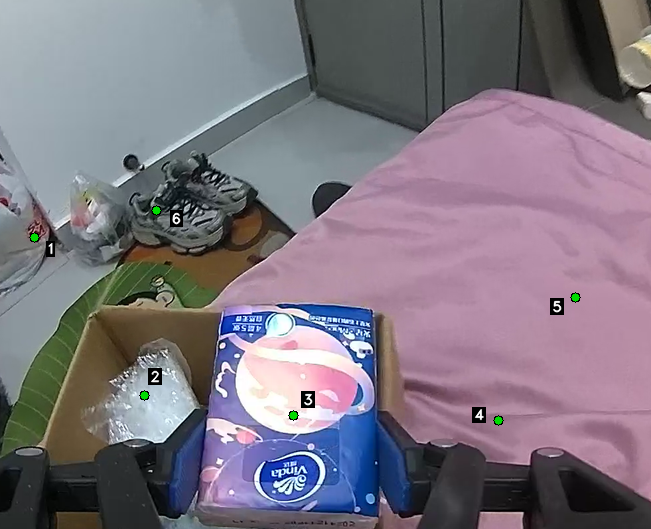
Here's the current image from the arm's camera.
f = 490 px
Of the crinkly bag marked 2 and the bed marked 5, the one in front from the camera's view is the crinkly bag.
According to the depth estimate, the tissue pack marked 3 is 12.8 centimeters from the camera.
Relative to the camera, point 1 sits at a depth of 112.5 centimeters.
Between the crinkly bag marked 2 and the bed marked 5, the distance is 29.0 centimeters.
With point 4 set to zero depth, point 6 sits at 82.7 centimeters.
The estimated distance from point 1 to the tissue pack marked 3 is 124.8 centimeters.
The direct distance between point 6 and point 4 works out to 98.8 centimeters.
